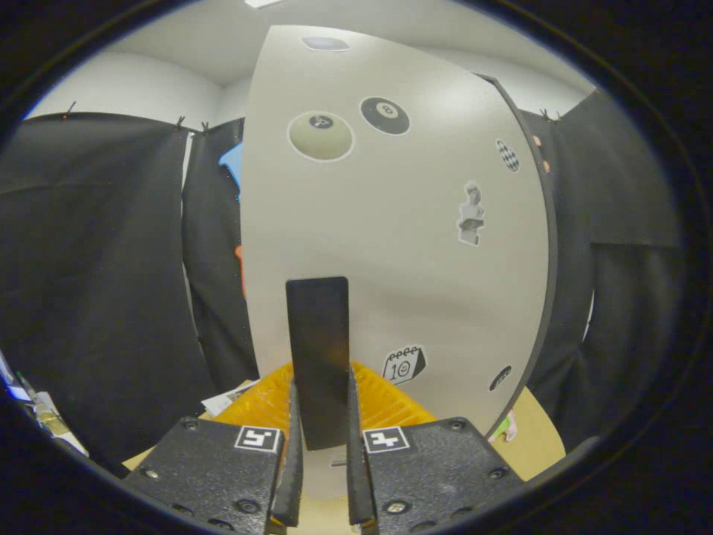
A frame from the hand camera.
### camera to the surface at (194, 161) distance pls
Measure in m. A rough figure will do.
1.02

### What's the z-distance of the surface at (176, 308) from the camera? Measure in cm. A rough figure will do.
96

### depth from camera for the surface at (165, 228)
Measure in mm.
929

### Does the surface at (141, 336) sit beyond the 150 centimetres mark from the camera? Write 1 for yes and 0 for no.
0

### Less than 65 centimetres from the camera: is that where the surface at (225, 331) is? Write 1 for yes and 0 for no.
0

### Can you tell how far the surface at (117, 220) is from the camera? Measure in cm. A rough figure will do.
68

